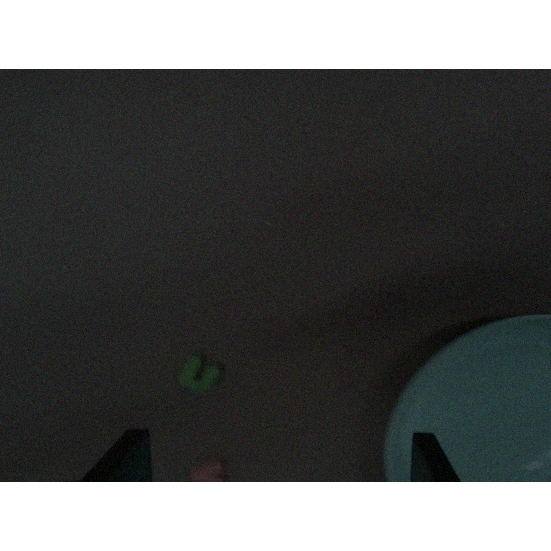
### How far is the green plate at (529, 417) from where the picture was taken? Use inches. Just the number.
12.4

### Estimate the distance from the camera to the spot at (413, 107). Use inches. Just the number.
10.7

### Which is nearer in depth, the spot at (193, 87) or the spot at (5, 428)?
spot at (193, 87)

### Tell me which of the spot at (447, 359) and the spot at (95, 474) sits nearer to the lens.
spot at (95, 474)

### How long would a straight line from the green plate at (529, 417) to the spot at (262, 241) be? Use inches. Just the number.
9.4

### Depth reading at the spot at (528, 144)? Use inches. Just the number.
10.8

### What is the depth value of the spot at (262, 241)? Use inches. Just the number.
11.7

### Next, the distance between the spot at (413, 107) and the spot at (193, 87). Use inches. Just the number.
5.4

